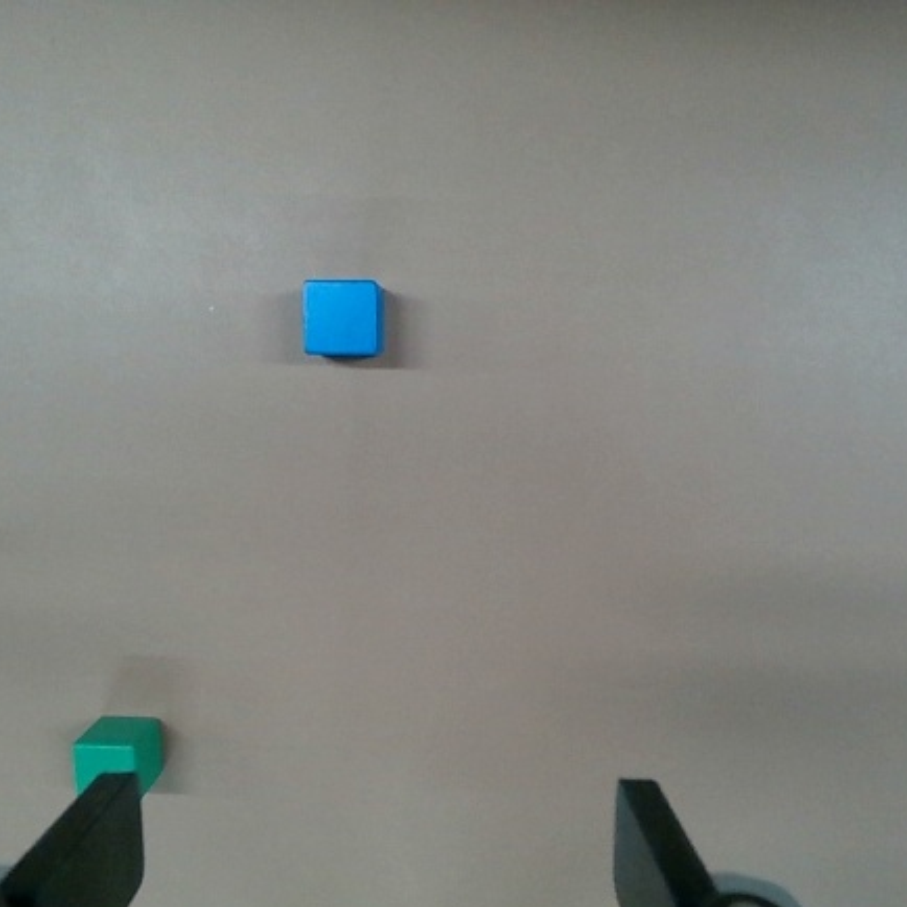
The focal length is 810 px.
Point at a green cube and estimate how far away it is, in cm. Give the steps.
Position in the image: (120, 751)
Endpoints: (72, 754), (164, 754)
Size in pixels = 164 - 72 = 92 px
True size ≈ 6.9 cm
Depth = focal length × true size / size in pixels = 810 × 6.9 / 92 = 60.8 cm
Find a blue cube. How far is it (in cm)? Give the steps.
Position in the image: (343, 318)
Endpoints: (304, 318), (385, 318)
Size in pixels = 385 - 304 = 81 px
True size ≈ 5.4 cm
Depth = focal length × true size / size in pixels = 810 × 5.4 / 81 = 54.0 cm
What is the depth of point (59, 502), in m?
0.63
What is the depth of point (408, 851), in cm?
66.8
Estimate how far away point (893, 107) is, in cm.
55.1
